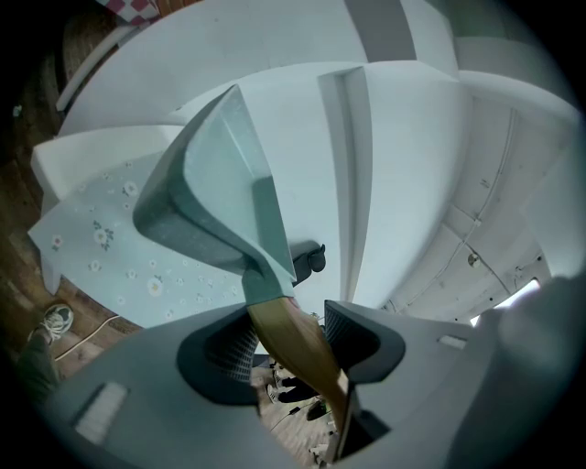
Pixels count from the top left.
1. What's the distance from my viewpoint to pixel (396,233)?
43.9 inches.
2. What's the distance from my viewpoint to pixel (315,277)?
57.6 inches.
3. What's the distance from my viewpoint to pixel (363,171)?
28.4 inches.
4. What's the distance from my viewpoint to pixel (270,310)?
3.4 inches.
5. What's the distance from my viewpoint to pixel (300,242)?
41.7 inches.
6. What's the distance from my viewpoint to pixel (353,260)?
56.0 inches.
